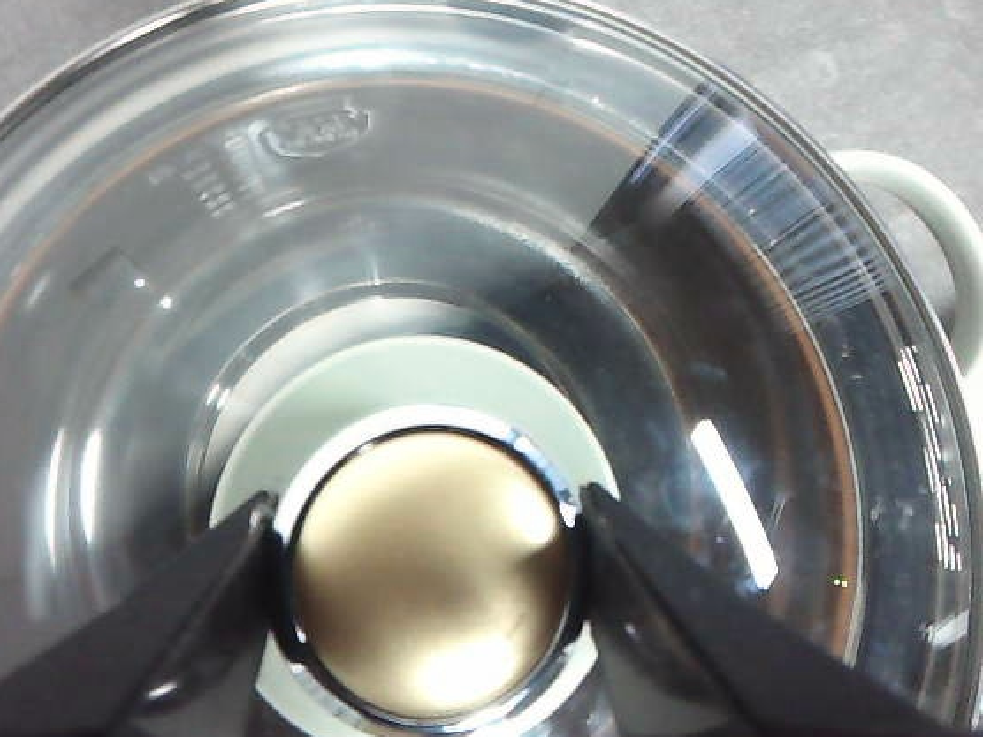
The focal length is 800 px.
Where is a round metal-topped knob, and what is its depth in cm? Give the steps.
Pixel: (430, 555)
Endpoints: (292, 576), (570, 576)
Size in pixels = 570 - 292 = 278 px
Real size ~ 3.8 cm
Depth = focal length * real size / size in pixels = 800 * 3.8 / 278 = 10.9 cm
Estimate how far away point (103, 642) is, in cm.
8.4
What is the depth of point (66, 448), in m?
0.20
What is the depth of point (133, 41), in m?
0.17
